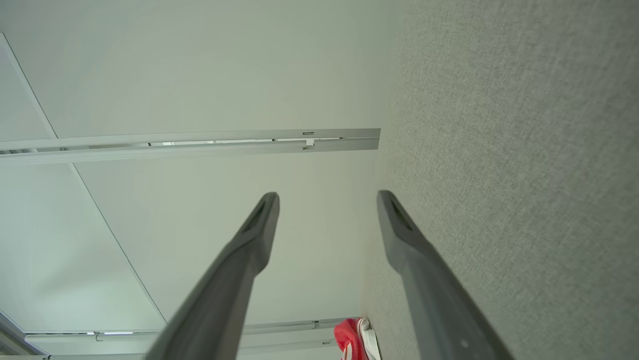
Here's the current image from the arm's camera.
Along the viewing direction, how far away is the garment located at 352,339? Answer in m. approximately 0.488 m
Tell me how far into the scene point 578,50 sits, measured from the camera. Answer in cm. approximately 10.6 cm
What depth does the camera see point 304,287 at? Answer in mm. approximately 1157 mm
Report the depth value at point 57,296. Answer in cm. approximately 111.8 cm
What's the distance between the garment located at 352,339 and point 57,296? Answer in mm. approximately 1495 mm
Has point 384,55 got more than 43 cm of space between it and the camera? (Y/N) Y
